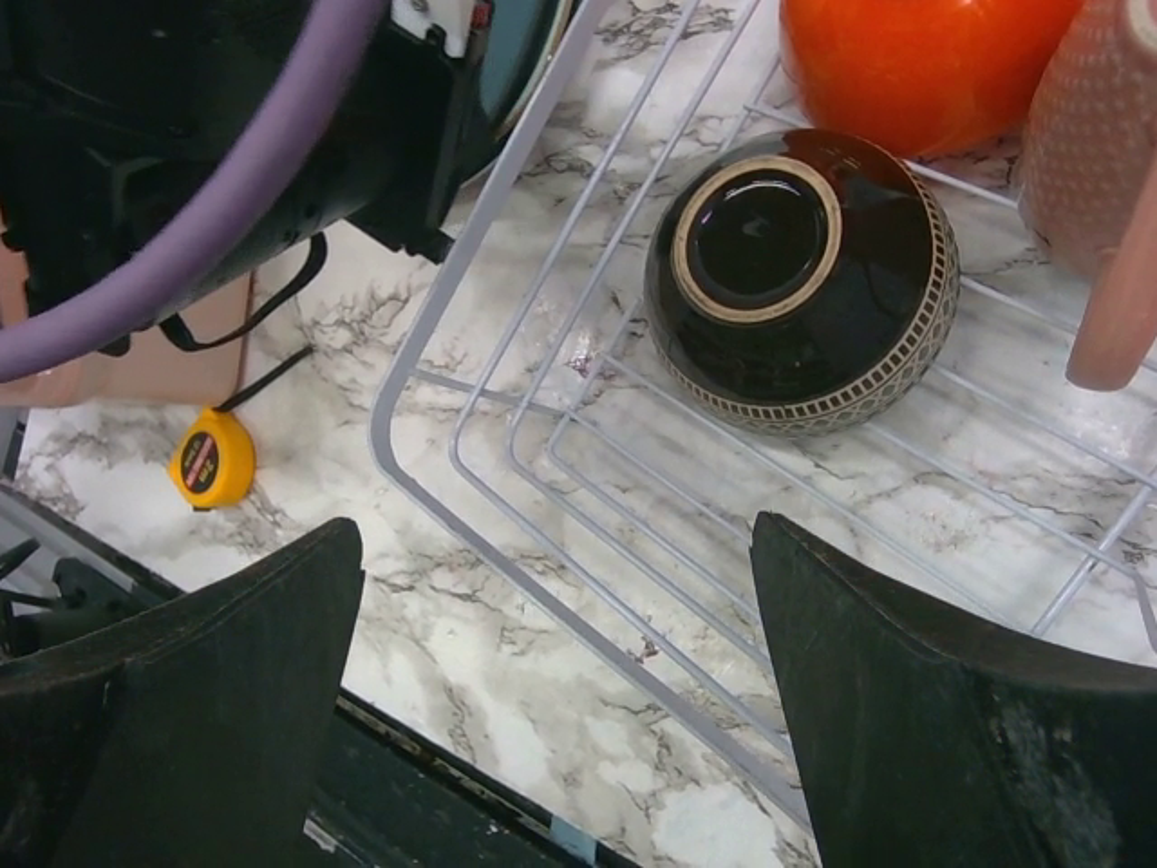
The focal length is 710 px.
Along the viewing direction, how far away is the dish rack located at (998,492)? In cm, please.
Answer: 25.8 centimetres
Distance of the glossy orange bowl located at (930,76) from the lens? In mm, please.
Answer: 223 millimetres
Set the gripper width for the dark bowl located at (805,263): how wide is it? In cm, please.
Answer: 9.9 centimetres
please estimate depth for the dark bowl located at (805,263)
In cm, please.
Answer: 21.0 centimetres
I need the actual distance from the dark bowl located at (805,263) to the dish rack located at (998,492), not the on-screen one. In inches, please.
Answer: 4.8 inches
